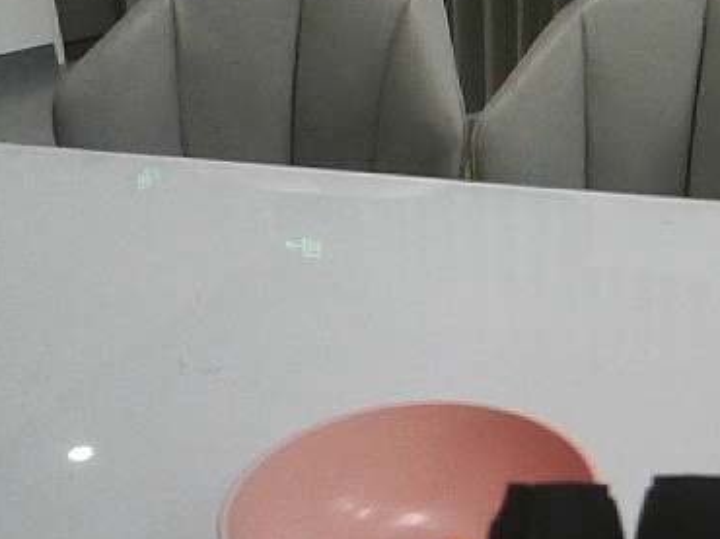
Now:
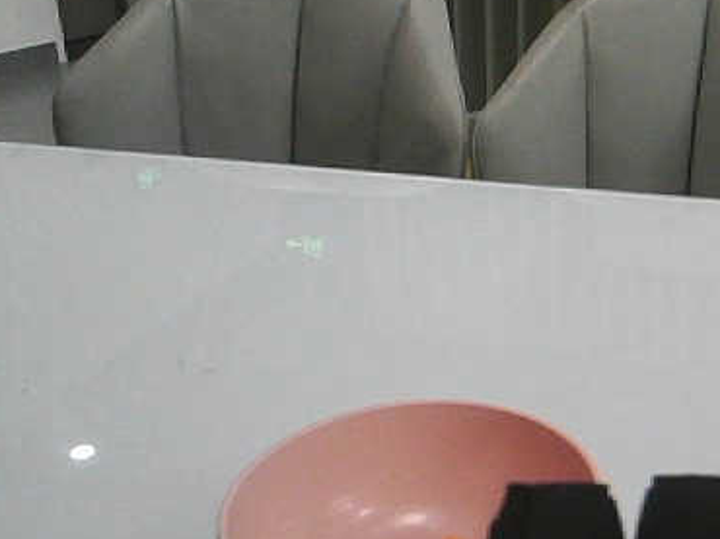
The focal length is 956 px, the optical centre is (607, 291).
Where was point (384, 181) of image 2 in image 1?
[383, 183]
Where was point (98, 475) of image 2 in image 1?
[97, 476]
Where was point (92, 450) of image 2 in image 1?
[91, 451]
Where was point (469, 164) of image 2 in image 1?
[468, 165]
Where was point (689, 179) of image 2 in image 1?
[688, 181]
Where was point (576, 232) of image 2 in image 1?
[575, 233]
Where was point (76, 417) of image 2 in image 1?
[75, 418]
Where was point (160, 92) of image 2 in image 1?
[159, 93]
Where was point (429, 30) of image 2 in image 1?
[427, 31]
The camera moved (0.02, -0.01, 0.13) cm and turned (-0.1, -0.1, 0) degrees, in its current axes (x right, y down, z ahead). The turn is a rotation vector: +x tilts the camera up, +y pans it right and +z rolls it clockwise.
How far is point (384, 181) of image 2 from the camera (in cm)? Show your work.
Match in image 1: (383, 183)
Lens distortion: small
With the camera's turn undone = (383, 183) rotated by (0.1, 0.1, 0) degrees = (385, 181)
Shift in x = 385 − 384 = 1 px, too small to triangulate
Depth by eye ≈ 89.4 cm
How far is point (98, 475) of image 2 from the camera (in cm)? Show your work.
Match in image 1: (97, 476)
Lens distortion: small
With the camera's turn undone = (97, 476) rotated by (0.1, 0.1, 0) degrees = (99, 474)
Shift in x = 99 − 98 = 1 px, too small to triangulate
Depth by eye ≈ 44.9 cm
